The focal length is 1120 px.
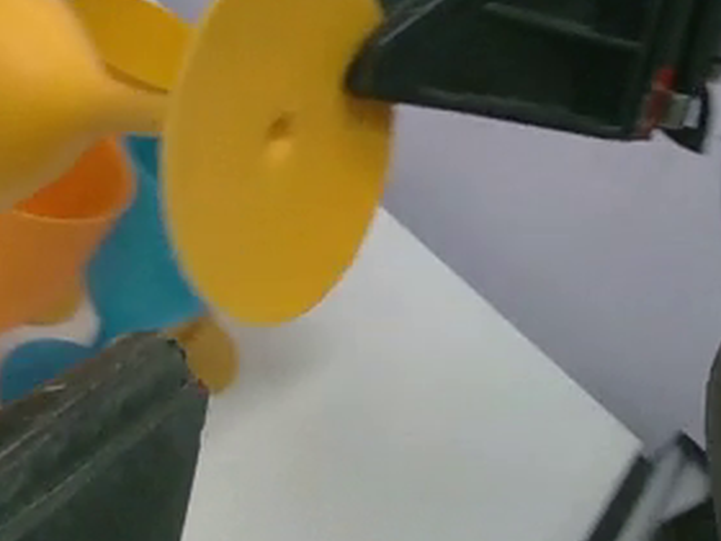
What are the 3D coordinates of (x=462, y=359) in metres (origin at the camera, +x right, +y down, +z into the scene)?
(0.076, 0.065, 0.820)

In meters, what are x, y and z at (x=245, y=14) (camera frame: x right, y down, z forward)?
(-0.020, -0.046, 0.203)

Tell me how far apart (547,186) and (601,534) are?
28.3 centimetres

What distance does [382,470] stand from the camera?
2.256 ft

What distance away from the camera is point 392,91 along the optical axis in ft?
0.79

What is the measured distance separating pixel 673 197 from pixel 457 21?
2.097ft

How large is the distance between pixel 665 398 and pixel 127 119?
2.322 ft

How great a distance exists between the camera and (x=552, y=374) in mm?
871

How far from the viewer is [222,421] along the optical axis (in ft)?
2.12

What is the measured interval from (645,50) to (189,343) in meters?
0.45

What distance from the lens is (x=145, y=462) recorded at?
133mm

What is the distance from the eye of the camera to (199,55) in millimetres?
194

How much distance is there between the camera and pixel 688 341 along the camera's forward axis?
2.854ft

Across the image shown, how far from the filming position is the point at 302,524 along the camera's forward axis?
620 millimetres

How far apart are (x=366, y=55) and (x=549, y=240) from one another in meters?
0.69

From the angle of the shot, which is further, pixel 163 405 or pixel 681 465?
pixel 681 465

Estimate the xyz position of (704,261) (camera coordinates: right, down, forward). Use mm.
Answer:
(268, -7, 847)

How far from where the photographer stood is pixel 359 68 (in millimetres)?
233

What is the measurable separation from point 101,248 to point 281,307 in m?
0.30
